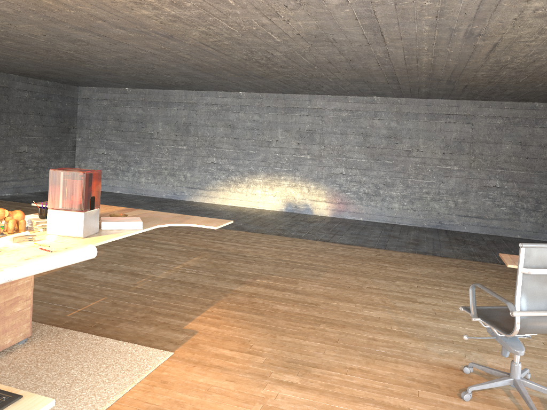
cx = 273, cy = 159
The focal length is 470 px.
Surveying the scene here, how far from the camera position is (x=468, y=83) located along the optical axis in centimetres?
694

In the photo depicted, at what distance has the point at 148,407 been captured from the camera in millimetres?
2571

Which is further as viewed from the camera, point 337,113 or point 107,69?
point 337,113

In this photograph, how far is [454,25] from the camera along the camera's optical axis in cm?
381

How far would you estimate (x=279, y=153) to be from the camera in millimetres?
10443

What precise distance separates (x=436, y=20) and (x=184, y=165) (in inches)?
327

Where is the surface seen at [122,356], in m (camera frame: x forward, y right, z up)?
(3.11, -1.00, -1.30)

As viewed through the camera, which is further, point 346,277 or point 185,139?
point 185,139

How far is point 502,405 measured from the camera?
111 inches

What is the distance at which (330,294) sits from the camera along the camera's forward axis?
4.67 meters

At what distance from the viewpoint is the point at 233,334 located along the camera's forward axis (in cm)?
359

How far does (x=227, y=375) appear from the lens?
2.97 m

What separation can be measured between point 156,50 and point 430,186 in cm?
618

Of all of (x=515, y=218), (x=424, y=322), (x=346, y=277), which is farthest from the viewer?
(x=515, y=218)

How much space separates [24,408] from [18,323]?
7.03 ft

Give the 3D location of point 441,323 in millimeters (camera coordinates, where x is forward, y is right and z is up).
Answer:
(4101, 1461, -1428)

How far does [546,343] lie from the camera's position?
3820mm

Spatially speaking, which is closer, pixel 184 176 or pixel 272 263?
pixel 272 263

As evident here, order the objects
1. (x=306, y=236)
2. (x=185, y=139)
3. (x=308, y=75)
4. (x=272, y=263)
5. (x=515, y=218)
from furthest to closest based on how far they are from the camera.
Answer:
(x=185, y=139)
(x=515, y=218)
(x=306, y=236)
(x=308, y=75)
(x=272, y=263)

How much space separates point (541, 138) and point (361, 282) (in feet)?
19.0

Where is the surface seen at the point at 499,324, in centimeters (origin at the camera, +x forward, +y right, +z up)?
(284, 136, -100)

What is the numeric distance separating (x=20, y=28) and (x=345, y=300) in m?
4.43

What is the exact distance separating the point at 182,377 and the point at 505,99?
7.96 metres
